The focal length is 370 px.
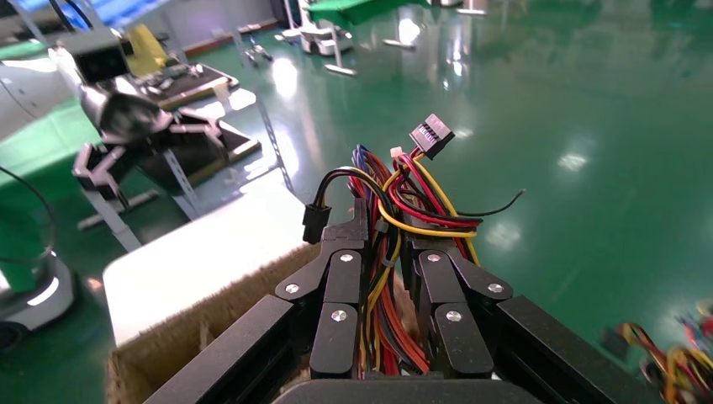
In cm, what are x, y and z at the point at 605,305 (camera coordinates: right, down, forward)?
(99.5, 40.3, 146.5)

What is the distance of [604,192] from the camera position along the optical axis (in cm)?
198.7

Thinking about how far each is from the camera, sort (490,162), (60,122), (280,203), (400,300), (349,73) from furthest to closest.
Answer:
(349,73) > (490,162) > (60,122) > (280,203) > (400,300)

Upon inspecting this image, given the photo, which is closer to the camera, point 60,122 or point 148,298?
point 148,298

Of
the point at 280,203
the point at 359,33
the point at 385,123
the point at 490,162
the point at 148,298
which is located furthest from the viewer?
the point at 359,33

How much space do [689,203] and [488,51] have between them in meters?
2.77

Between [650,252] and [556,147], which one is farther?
[556,147]

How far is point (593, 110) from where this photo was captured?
2693 mm

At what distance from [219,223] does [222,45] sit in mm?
5992

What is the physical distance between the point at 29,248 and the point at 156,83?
1.07 m

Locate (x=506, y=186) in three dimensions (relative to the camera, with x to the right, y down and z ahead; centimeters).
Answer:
(86.6, -11.5, 215.0)

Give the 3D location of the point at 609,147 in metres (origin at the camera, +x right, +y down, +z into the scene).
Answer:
(1.583, -0.369, 2.302)

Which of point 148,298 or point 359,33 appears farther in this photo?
point 359,33

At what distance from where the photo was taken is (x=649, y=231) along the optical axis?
5.691ft

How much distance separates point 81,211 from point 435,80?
3.17 meters

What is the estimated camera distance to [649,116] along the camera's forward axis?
2.51 metres

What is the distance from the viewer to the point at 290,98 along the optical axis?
374.0cm

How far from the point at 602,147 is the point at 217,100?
7.578 feet

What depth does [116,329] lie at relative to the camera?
88.9 cm

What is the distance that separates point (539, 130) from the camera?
2.59 metres

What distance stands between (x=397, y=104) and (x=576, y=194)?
5.703 feet

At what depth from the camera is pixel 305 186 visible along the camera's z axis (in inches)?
96.77

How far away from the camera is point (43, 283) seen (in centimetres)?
173.5
